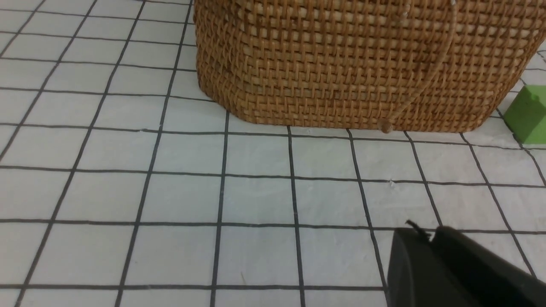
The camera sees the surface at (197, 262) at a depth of 214 mm.
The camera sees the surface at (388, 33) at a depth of 245 mm.
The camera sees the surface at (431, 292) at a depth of 85 mm.
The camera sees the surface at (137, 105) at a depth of 295 mm.
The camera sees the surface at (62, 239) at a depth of 216 mm.
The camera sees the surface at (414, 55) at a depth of 257 mm.
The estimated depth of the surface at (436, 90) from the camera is 279 mm.
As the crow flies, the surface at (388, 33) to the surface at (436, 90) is 63 mm.
